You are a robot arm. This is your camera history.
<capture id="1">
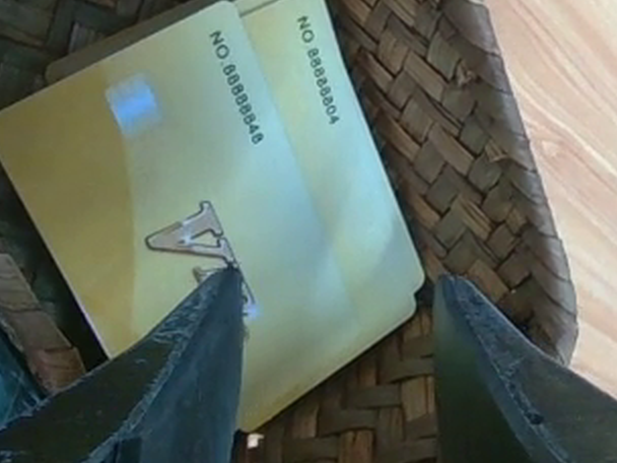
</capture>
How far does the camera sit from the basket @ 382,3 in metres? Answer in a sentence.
It's 0.175 metres away.
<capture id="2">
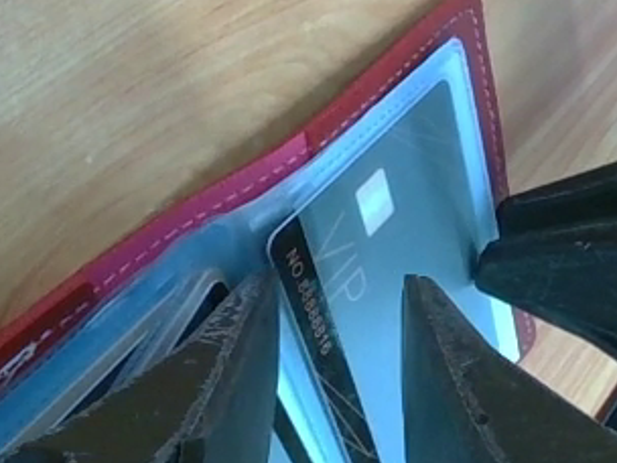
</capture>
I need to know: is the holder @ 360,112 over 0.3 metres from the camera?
no
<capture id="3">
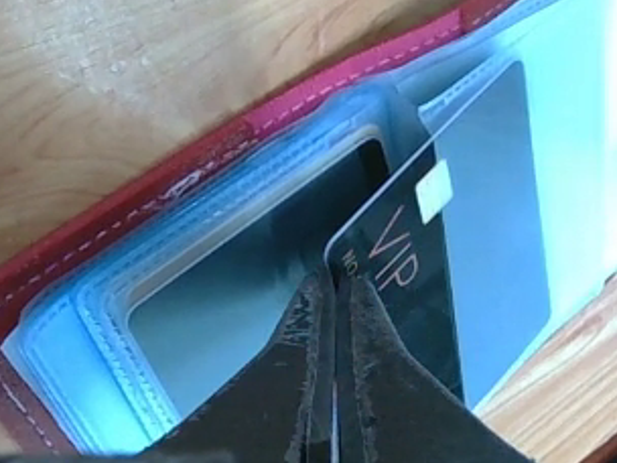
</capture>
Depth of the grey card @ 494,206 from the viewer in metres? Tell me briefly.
Around 0.179 metres.
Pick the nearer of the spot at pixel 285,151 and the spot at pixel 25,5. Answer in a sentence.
The spot at pixel 25,5 is in front.
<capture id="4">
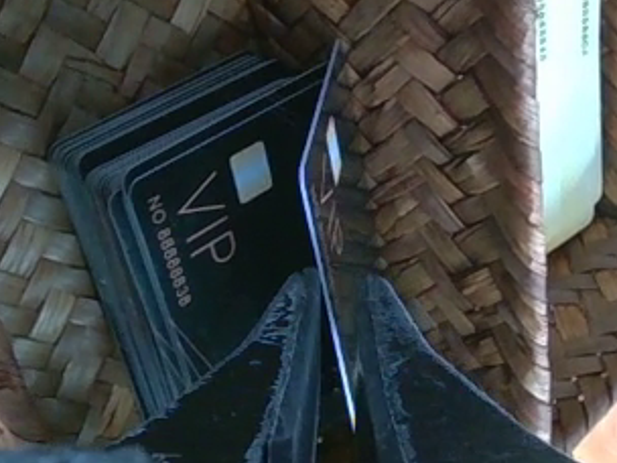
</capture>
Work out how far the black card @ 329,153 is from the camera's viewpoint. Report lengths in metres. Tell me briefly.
About 0.175 metres.
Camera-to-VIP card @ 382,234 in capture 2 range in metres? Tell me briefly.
0.175 metres from the camera.
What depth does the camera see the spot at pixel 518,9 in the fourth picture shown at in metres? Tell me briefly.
Somewhere near 0.138 metres.
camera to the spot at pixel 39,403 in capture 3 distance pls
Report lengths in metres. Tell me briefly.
About 0.142 metres from the camera.
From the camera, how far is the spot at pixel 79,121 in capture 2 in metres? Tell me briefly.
Maybe 0.126 metres.
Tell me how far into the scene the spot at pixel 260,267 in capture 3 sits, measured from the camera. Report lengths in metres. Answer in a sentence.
That's 0.153 metres.
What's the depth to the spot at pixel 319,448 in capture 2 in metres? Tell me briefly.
0.173 metres or so.
